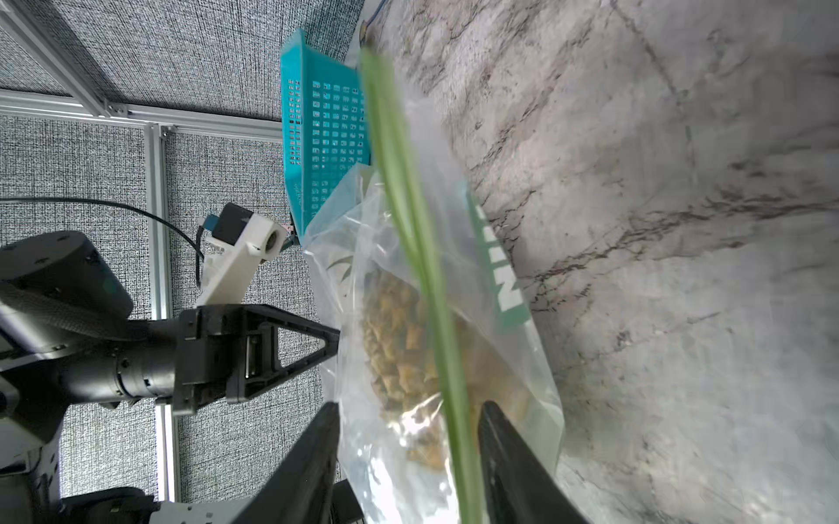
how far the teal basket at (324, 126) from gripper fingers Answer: That's about 380 mm.
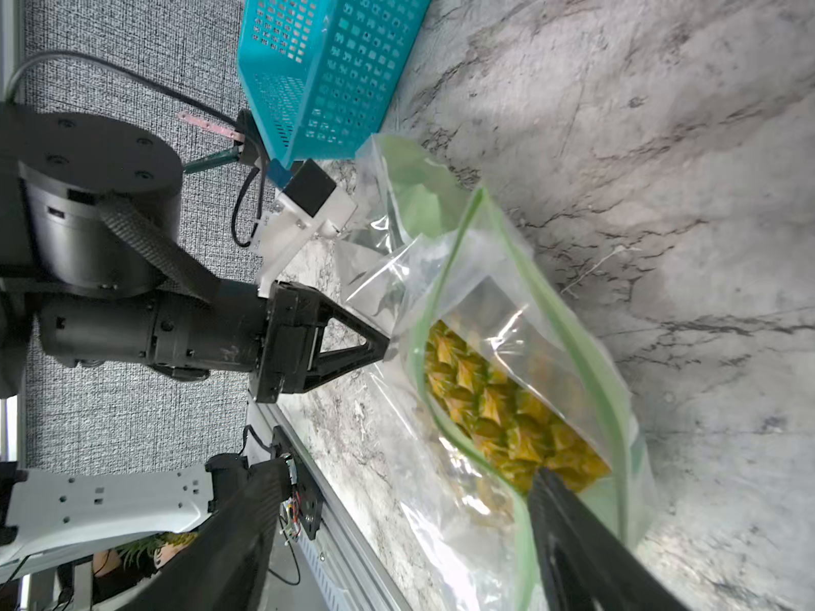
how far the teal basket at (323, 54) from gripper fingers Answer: That's about 336 mm.
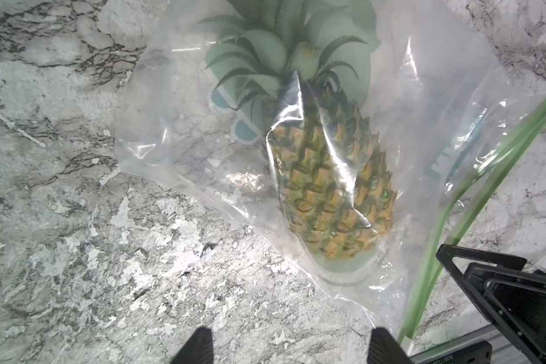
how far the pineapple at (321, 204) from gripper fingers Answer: That's about 132 mm.
